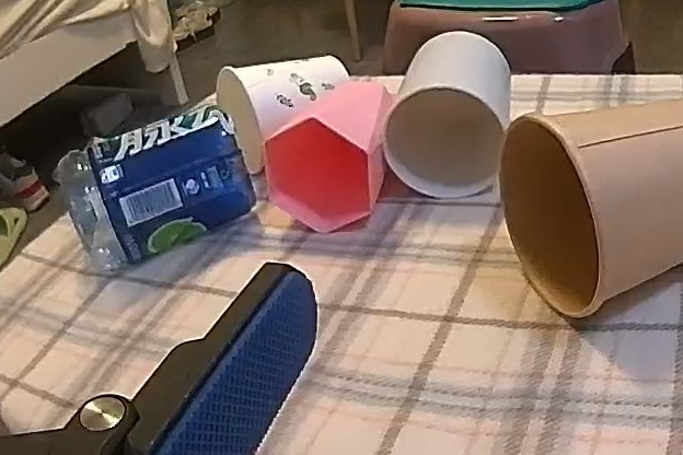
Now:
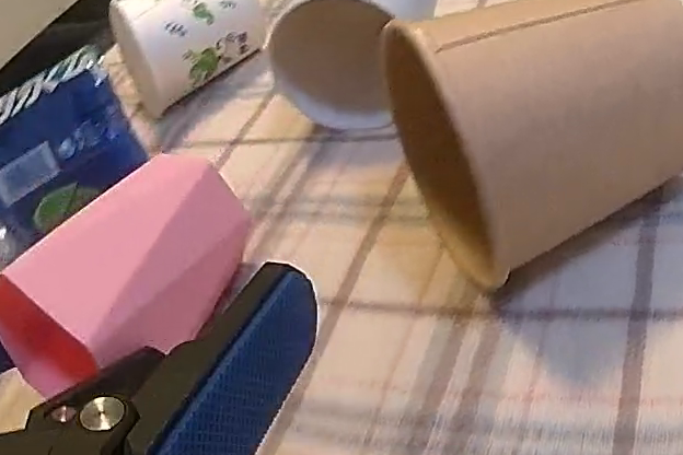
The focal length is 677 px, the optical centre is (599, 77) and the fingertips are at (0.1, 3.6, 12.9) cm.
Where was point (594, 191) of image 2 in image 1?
[669, 246]
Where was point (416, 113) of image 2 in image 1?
[535, 184]
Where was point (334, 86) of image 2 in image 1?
[429, 162]
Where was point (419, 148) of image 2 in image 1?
[524, 211]
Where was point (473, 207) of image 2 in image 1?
[591, 251]
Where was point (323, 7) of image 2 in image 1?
[435, 96]
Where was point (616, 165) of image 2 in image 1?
[680, 221]
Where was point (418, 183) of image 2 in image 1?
[513, 237]
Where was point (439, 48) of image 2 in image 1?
[574, 137]
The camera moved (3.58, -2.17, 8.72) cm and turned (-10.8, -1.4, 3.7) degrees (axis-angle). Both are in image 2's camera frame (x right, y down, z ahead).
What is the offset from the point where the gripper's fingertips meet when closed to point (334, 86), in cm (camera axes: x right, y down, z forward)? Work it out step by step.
In image 1: (429, 162)
Lens distortion: too large to triangulate
Depth: about 29.2 cm
Right of the camera: about -12.1 cm
Down from the camera: about 0.4 cm
Offset = (right, down, depth) - fingertips = (-12.1, 0.4, 29.2) - (0.1, 3.6, 12.9) = (-12.2, -3.2, 16.3) cm
Is that point where the fingertips would close? no
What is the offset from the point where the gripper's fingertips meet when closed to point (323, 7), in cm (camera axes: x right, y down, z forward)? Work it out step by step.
In image 1: (435, 96)
Lens distortion: too large to triangulate
Depth: about 26.4 cm
Right of the camera: about -11.5 cm
Down from the camera: about -2.9 cm
Offset = (right, down, depth) - fingertips = (-11.5, -2.9, 26.4) - (0.1, 3.6, 12.9) = (-11.6, -6.5, 13.5) cm
Is that point where the fingertips would close? no
